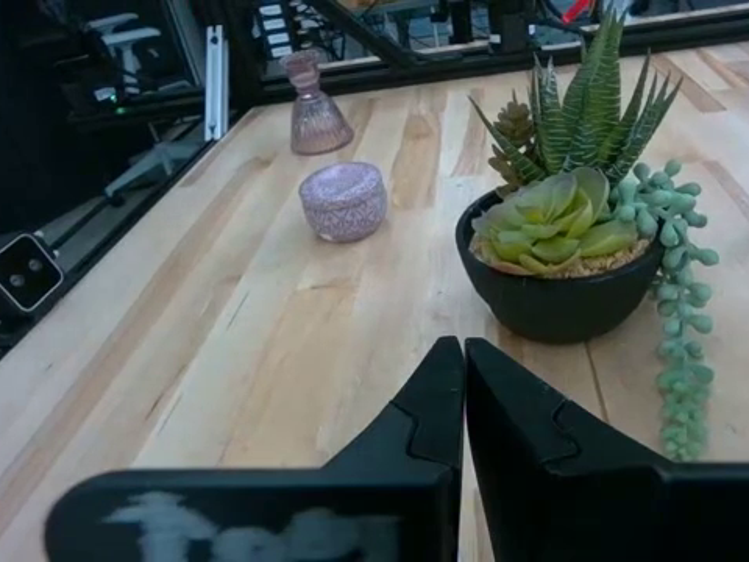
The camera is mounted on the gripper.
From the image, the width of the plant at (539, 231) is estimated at 5.8 cm.
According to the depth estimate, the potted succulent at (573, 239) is 22.0 cm from the camera.
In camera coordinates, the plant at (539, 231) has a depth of 22.1 cm.
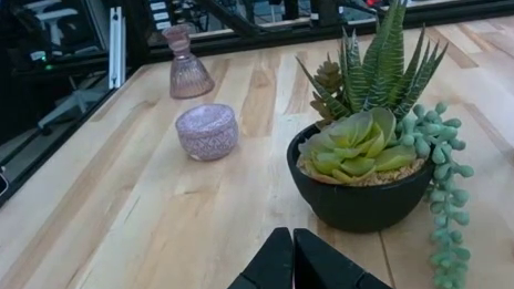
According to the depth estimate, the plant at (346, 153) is 22.1 cm from the camera.
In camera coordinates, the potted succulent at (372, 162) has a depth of 21.6 cm.
